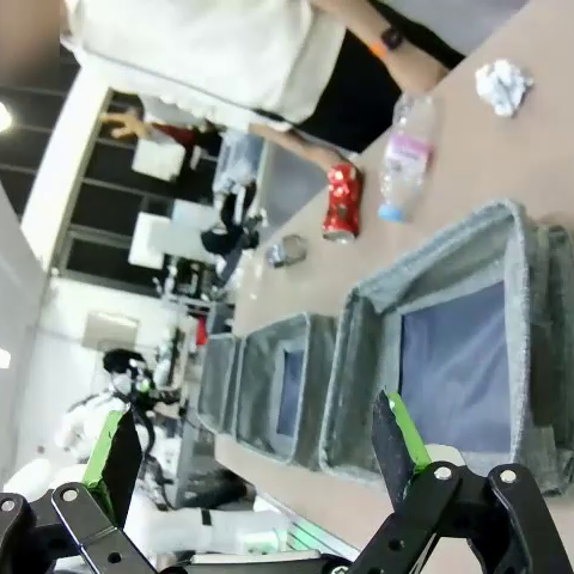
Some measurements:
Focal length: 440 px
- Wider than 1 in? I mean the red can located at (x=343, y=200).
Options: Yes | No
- Yes
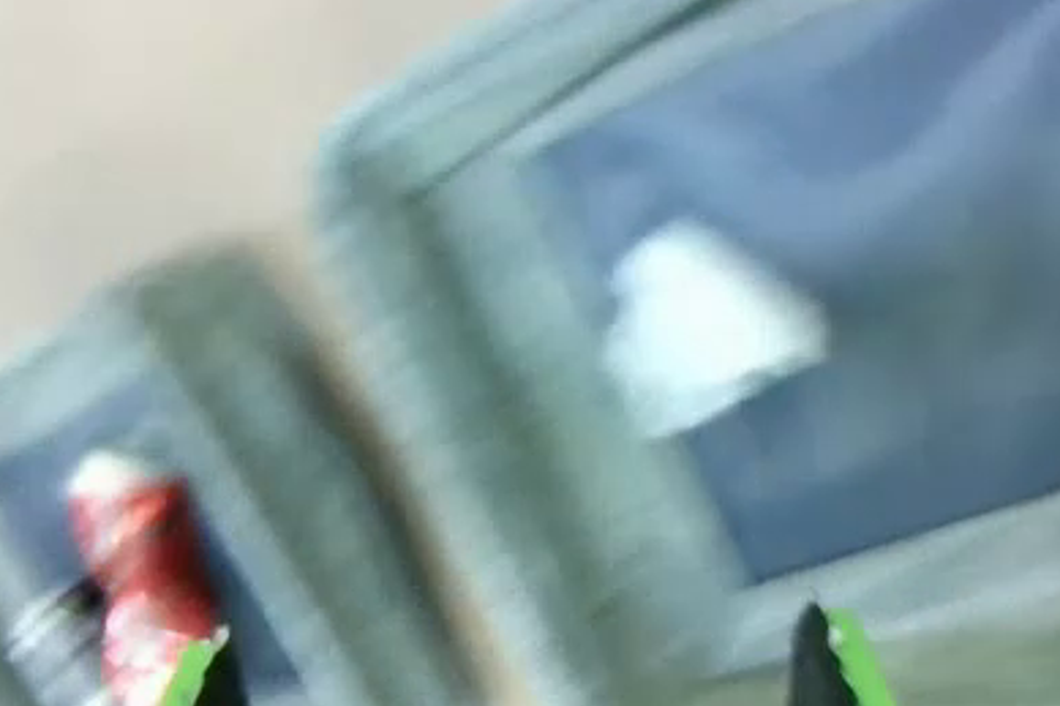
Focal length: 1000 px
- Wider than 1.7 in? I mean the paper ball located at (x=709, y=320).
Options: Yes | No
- Yes
